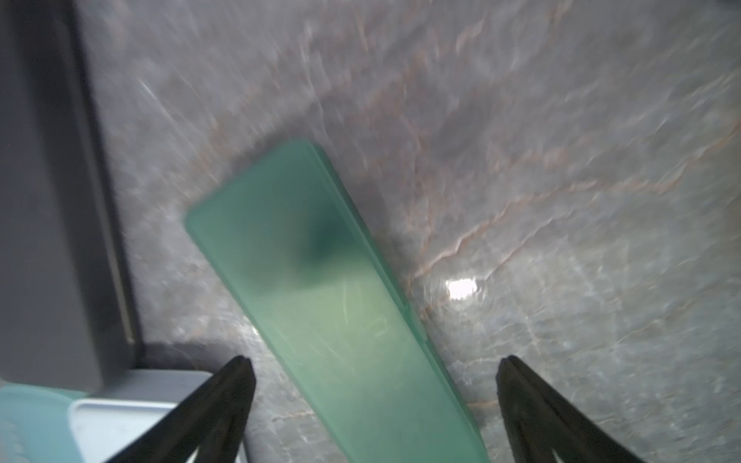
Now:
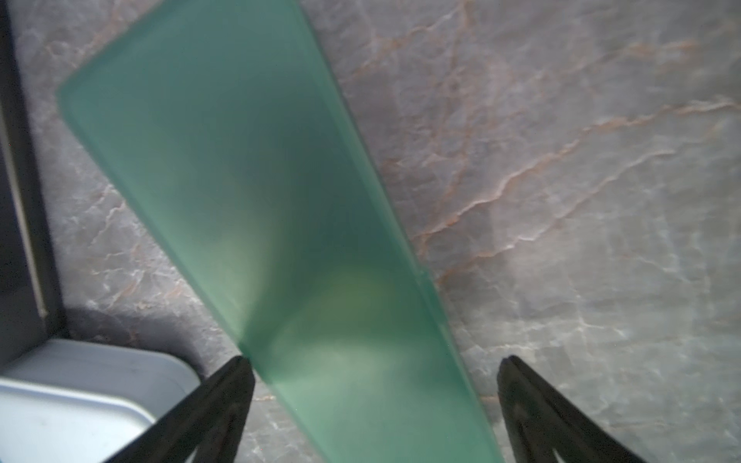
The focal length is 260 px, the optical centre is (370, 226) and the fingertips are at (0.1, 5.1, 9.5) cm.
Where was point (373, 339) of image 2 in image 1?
[378, 359]
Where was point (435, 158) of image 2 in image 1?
[411, 228]
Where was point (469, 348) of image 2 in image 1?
[452, 362]
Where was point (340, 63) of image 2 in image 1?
[345, 175]
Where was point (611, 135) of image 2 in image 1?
[525, 207]
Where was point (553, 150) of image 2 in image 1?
[489, 219]
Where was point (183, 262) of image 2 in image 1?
[249, 310]
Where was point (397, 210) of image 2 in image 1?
[388, 263]
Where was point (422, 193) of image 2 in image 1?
[404, 251]
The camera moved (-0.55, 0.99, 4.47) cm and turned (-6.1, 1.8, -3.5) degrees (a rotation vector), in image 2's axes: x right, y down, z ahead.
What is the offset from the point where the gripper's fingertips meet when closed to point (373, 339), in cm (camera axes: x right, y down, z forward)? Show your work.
In image 1: (378, 359)
Lens distortion: small, but non-square pixels can throw off triangulation
Depth ≈ 10.9 cm
Right of the camera ≈ 0.1 cm
Down from the camera ≈ 4.4 cm
Offset = (right, down, depth) − fingertips = (0.1, 4.4, 10.9) − (0.1, 5.1, 9.5) = (0.0, -0.7, 1.4) cm
Is that point where the fingertips would close? no
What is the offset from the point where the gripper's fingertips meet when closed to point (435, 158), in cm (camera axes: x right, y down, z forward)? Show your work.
In image 1: (411, 228)
Lens distortion: small, but non-square pixels can throw off triangulation
Depth ≈ 9.1 cm
Right of the camera ≈ 2.3 cm
Down from the camera ≈ -2.2 cm
Offset = (right, down, depth) − fingertips = (2.3, -2.2, 9.1) − (0.1, 5.1, 9.5) = (2.2, -7.3, -0.4) cm
Is that point where the fingertips would close? no
